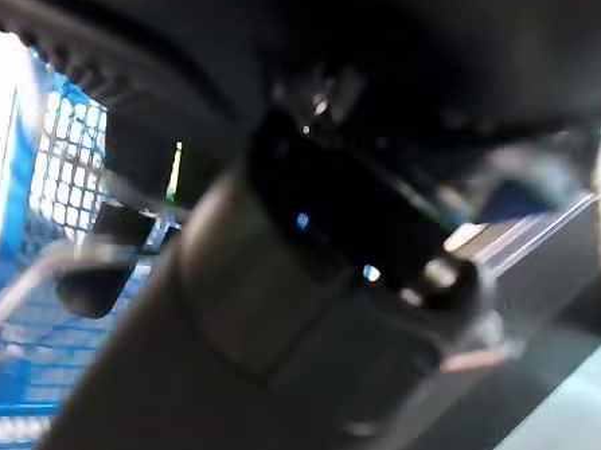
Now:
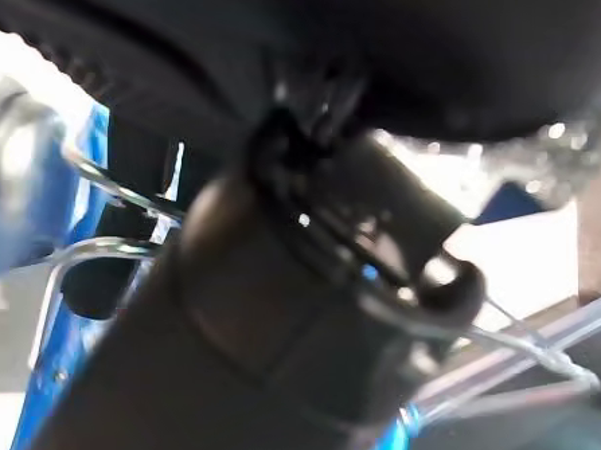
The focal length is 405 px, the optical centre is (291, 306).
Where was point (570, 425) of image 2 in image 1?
[511, 365]
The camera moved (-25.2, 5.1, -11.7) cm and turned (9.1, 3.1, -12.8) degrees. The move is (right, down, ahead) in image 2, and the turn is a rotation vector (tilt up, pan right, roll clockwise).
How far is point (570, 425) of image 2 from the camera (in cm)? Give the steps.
Same point in image 1: (511, 365)
Lens distortion: small
With the camera's turn undone = (511, 365) rotated by (-9.1, -3.1, 12.8) degrees = (467, 476)
Parallax in x = 467 - 570 = -103 px
Pixels from centre = 467 - 291 = 176 px
Depth = (focal length * move right - pixels from centre * move ahead) / parallax = (405 * (-25.2) - 176 * (-11.7)) / (-103) = (-10206 - (-2059.2)) / (-103) = -8146.8 / (-103) = 79.1 cm
